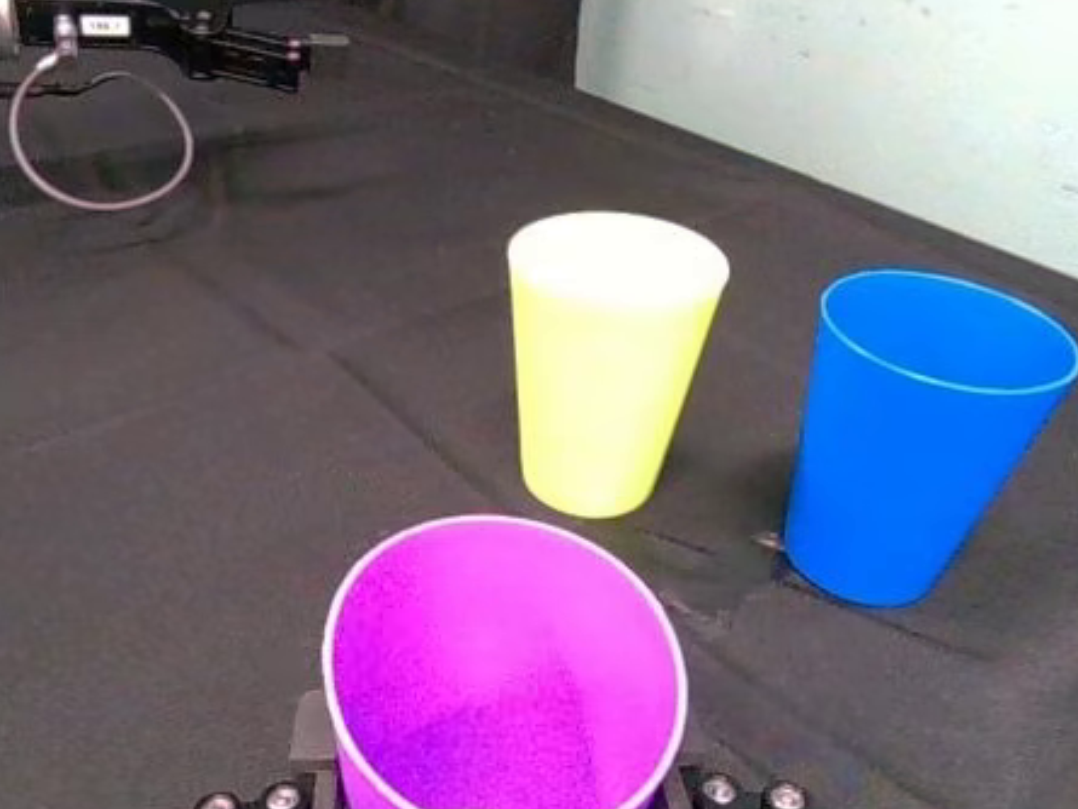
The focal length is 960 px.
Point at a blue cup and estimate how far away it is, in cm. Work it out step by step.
Pixel: (936, 335)
Endpoints: (908, 602), (960, 280)
Apparent size = √((960 - 908)² + (602 - 280)²) = 326 px
Real size ≈ 9.4 cm
Distance from the camera = focal length · real size / apparent size = 960 · 9.4 / 326 = 27.7 cm
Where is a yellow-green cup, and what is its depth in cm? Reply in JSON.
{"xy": [585, 328], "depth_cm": 26.1}
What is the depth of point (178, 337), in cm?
39.7
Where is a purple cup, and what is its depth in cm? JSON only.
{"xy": [505, 669], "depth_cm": 18.7}
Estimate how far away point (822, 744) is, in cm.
23.9
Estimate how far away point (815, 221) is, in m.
0.50
